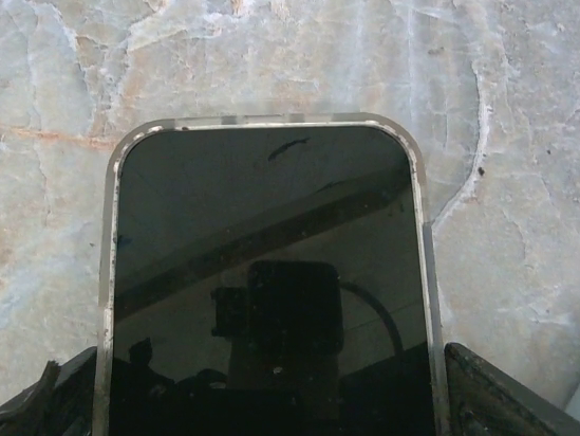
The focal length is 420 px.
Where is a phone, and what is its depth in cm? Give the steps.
Location: (269, 342)
Edges: (102, 293), (435, 292)
Size in pixels = √((435 - 102)² + (293 - 292)²) = 333 px
True size ≈ 8.0 cm
Depth = focal length · true size / size in pixels = 420 · 8.0 / 333 = 10.1 cm
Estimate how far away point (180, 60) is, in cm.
11.5
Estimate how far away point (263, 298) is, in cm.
9.7
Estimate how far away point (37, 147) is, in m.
0.11
